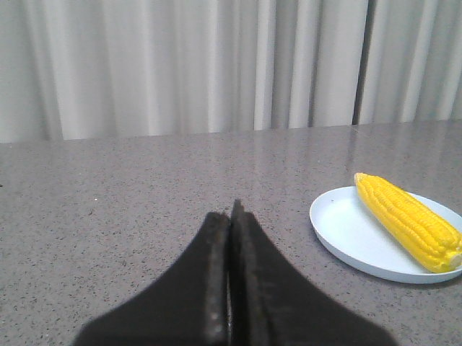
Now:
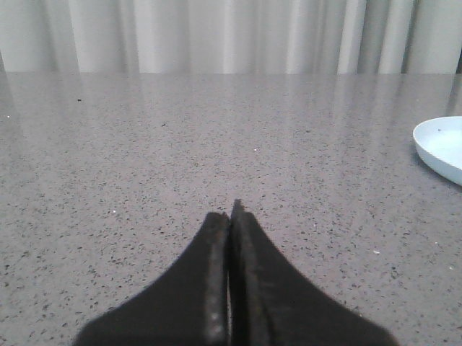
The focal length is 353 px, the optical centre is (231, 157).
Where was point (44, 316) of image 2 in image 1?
out of view
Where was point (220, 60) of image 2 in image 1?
[145, 122]
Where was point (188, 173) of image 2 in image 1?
[116, 274]
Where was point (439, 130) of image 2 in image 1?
[331, 202]
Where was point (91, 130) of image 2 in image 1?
[15, 225]
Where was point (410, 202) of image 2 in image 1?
hidden
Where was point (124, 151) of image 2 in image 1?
[52, 252]
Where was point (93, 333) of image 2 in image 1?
on the gripper
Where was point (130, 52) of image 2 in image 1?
[52, 117]
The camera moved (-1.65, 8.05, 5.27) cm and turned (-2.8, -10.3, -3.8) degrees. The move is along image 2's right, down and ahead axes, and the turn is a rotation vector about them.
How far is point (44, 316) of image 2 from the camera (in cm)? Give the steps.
In image 1: out of view, so can't triangulate
Depth by eye ~ 18.8 cm
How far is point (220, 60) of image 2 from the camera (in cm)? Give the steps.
In image 1: (145, 122)
Lens distortion: small
Without the rotation = (145, 122) rotated by (2.8, 10.3, 3.8) degrees = (213, 102)
Disparity in y = 102 - 60 = 42 px
Pixels from centre = 102 - 157 = -55 px
Depth = (focal length * move down - pixels from centre * move ahead) / disparity = (353 * 8.05 - (-55) * 5.27) / 42 = (2841.65 - (-289.85)) / 42 = 3131.5 / 42 = 74.6 cm
